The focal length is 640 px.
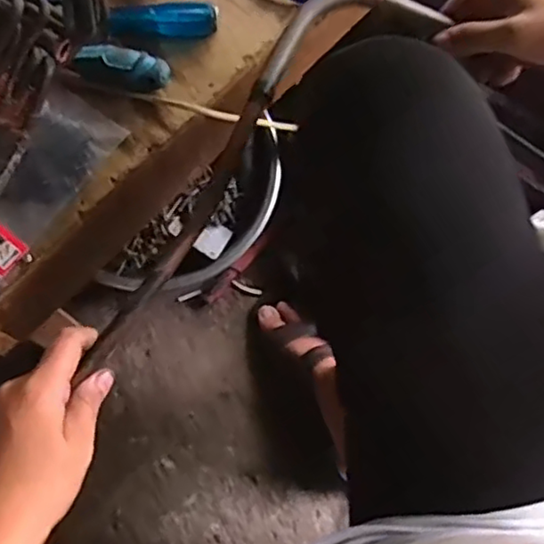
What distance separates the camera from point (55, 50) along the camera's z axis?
15.77 inches

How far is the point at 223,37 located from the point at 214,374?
41.4cm

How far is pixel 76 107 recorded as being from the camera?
1.740 feet

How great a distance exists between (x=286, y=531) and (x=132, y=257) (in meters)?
0.362

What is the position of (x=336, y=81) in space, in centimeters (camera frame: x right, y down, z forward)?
(4.3, -12.9, 43.2)

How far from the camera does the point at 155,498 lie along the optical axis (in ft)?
2.516

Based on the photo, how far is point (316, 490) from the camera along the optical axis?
0.770 m

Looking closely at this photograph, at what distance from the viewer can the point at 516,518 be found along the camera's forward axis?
0.417 m

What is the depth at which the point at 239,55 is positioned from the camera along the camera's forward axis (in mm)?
554

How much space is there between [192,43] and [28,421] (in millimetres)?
351

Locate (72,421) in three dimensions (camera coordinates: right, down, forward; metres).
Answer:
(-0.122, 0.090, 0.389)

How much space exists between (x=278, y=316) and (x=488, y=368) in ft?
1.240

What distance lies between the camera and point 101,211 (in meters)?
0.536

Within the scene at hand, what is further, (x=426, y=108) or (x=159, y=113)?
(x=159, y=113)

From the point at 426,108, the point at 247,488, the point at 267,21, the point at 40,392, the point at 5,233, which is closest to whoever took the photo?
the point at 40,392

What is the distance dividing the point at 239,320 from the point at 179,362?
0.092 m

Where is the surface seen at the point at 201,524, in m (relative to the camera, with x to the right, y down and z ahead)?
(-0.082, 0.289, 0.751)

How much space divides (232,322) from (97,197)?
0.344 metres

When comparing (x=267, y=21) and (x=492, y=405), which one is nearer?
(x=492, y=405)

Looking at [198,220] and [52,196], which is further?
[52,196]

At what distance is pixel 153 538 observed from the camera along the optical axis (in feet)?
2.469

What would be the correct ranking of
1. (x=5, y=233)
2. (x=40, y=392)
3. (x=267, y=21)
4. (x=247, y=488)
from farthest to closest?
(x=247, y=488)
(x=267, y=21)
(x=5, y=233)
(x=40, y=392)

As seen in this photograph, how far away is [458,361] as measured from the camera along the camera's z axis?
1.460ft
